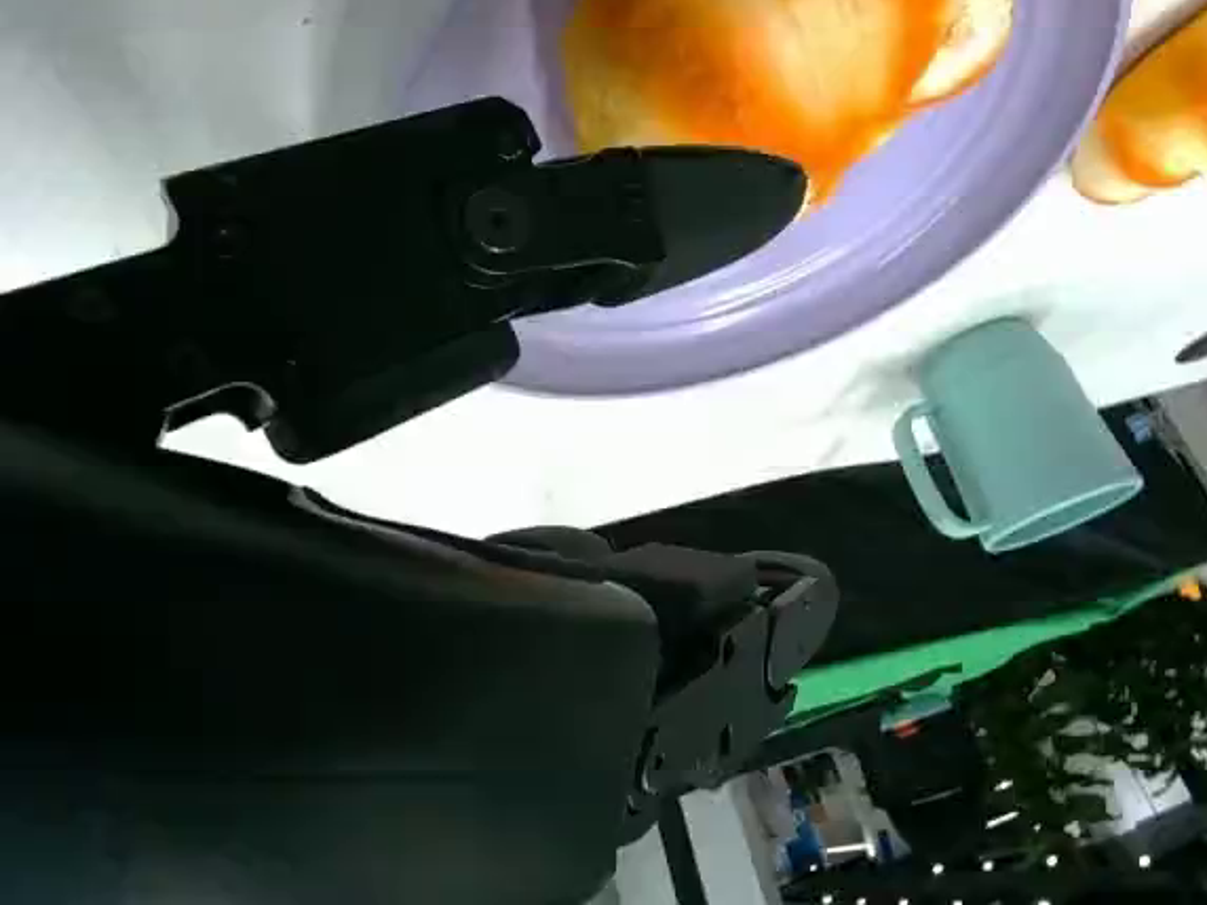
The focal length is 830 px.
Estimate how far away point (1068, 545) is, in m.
0.887
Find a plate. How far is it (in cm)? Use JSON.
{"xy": [935, 193], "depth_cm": 26.1}
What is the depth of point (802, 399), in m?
0.409
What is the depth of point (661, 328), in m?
0.277
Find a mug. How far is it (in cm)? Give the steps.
Position in the image: (1039, 467)
Endpoints: (918, 498), (1082, 391)
Apparent size = √((1082 − 918)² + (498 − 391)²) = 196 px
True size ≈ 9.5 cm
Distance = focal length × true size ÷ apparent size = 830 × 9.5 ÷ 196 = 40.2 cm
